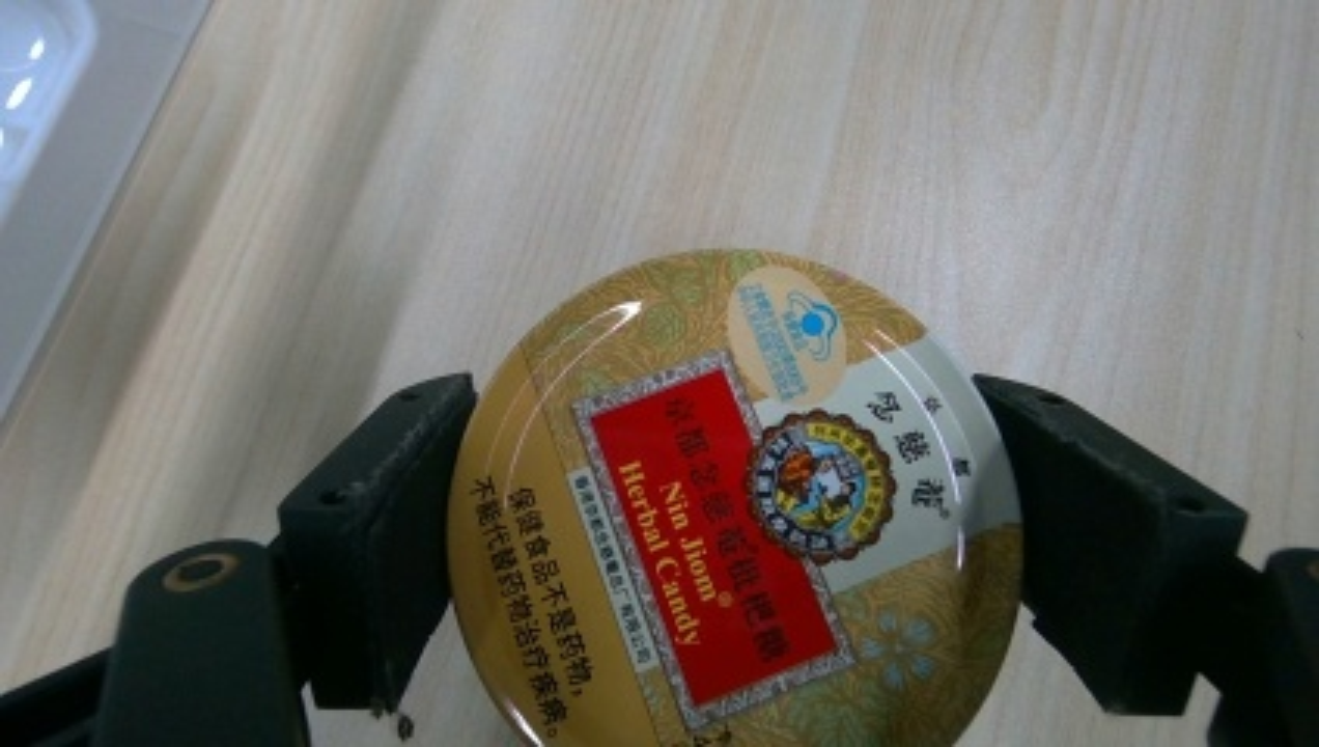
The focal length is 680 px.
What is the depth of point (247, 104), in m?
0.136
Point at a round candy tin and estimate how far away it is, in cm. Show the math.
Position in the image: (735, 521)
Edge pixels: (452, 502), (1015, 495)
Size in pixels = sqrt((1015 - 452)**2 + (502 - 495)**2) = 563 px
True size ~ 6.4 cm
Depth = focal length * true size / size in pixels = 680 * 6.4 / 563 = 7.7 cm
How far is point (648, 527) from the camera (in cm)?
7.3
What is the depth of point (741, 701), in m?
0.070
